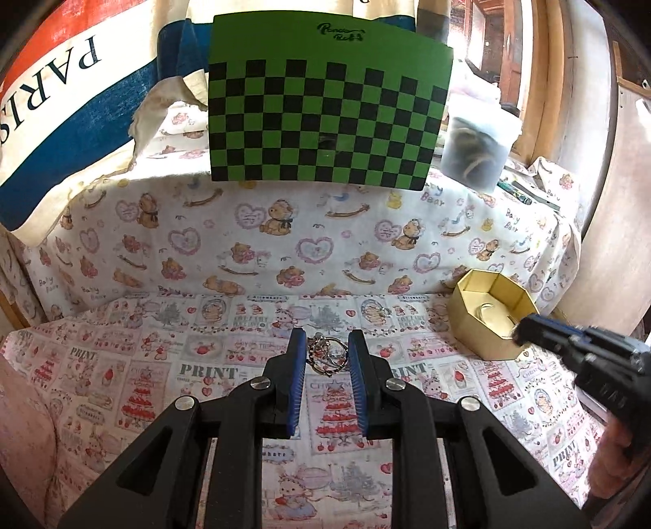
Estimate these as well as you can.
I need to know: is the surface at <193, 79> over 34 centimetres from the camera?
no

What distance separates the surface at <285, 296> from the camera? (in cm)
about 27.6 centimetres

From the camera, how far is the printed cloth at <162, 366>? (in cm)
about 18.2 centimetres

